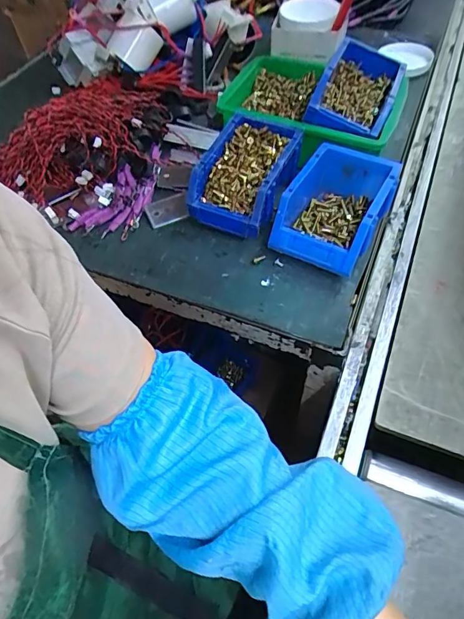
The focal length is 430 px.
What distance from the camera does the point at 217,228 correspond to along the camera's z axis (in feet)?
1.850

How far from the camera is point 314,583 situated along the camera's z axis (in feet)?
0.853

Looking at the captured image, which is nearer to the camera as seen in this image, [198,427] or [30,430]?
[30,430]

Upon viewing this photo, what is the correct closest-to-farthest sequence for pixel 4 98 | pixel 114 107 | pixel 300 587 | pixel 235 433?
1. pixel 300 587
2. pixel 235 433
3. pixel 114 107
4. pixel 4 98

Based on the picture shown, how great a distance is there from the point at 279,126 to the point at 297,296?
24.2 cm

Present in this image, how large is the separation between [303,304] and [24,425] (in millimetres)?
348

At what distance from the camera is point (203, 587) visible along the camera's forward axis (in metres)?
0.456

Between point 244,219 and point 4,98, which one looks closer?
point 244,219

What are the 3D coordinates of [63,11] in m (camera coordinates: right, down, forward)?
(-0.424, -0.748, 1.080)

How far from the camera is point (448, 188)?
0.640m

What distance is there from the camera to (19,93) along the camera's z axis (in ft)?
2.692

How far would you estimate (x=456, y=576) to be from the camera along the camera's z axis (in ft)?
1.183

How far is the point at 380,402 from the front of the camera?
0.448 meters

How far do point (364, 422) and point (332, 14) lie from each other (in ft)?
1.938

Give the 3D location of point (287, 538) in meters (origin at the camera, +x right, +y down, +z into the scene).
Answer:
(0.035, 0.141, 0.266)

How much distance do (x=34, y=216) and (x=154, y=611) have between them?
16.11 inches

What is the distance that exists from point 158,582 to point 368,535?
0.840ft

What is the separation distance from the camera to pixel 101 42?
736 millimetres

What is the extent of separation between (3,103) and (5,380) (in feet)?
2.718

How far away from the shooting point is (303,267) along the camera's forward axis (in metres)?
0.526

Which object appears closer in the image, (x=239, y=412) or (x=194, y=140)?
(x=239, y=412)

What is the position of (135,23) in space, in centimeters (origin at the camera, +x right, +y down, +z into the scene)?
(-16.5, -48.9, 73.4)

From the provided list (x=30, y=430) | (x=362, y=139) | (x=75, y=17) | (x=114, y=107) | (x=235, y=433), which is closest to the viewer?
(x=30, y=430)
